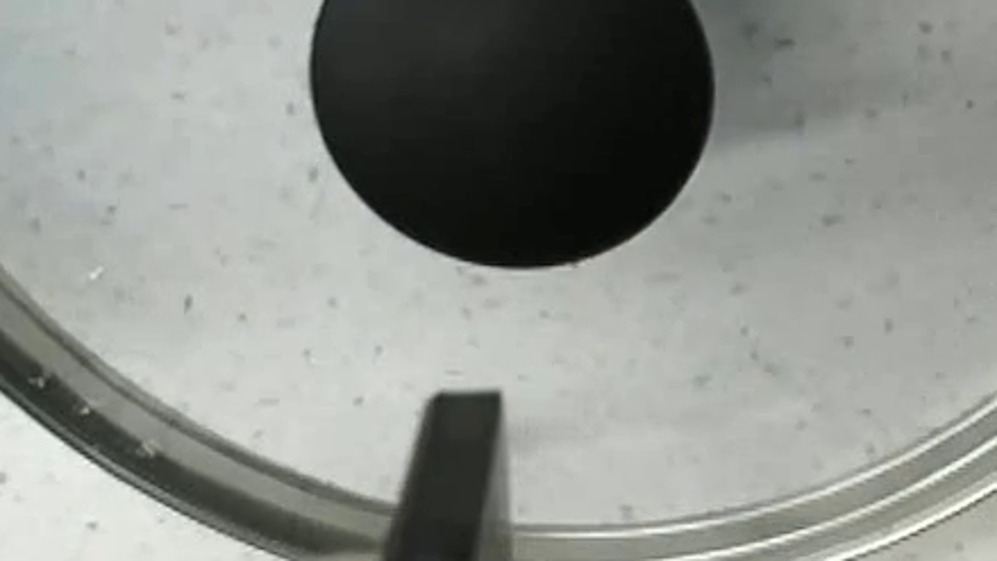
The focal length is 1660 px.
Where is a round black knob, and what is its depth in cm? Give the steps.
Position in the image: (509, 46)
Opposite edges: (312, 80), (711, 80)
Apparent size = 711 - 312 = 399 px
Physical size ≈ 5.8 cm
Depth = focal length × physical size / apparent size = 1660 × 5.8 / 399 = 24.1 cm
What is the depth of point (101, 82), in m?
0.311
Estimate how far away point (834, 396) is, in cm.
34.1
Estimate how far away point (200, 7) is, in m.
0.304
